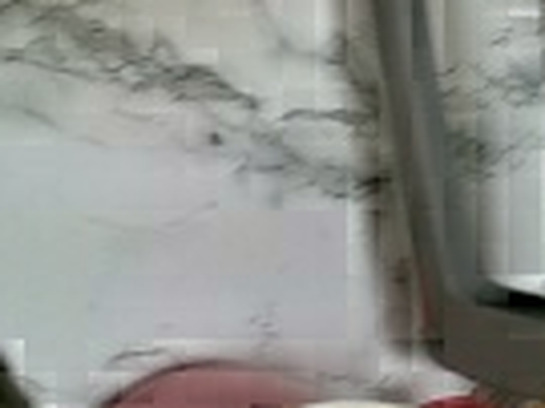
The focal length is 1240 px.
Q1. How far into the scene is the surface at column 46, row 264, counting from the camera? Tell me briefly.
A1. Close to 35.4 centimetres.

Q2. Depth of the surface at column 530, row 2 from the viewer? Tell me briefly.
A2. Estimated at 42.7 centimetres.

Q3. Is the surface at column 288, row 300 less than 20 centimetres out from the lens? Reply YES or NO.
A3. NO

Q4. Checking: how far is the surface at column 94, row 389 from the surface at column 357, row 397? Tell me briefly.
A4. Straight line: 9.1 centimetres.

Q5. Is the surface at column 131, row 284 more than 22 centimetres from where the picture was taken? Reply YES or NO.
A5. YES

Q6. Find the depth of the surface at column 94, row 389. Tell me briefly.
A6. 36.3 centimetres from the camera.

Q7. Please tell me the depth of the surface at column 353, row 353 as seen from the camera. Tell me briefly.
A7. Approximately 40.5 centimetres.

